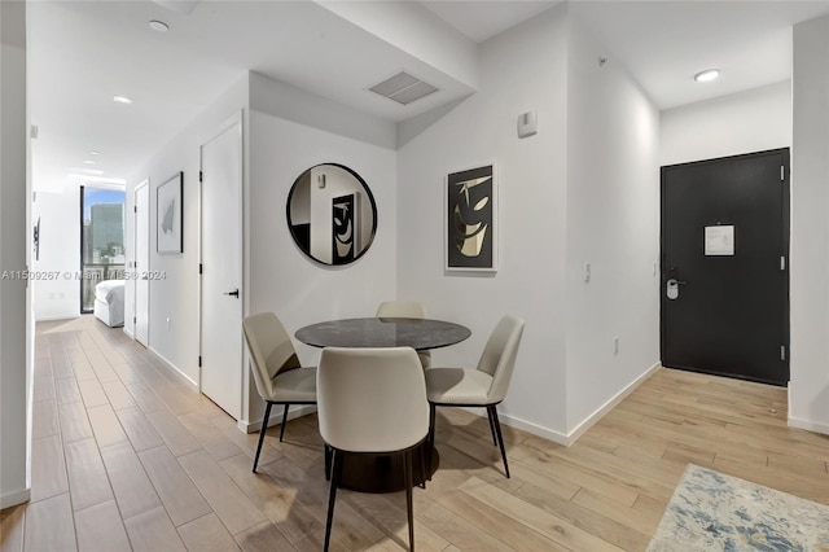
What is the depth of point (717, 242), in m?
3.72
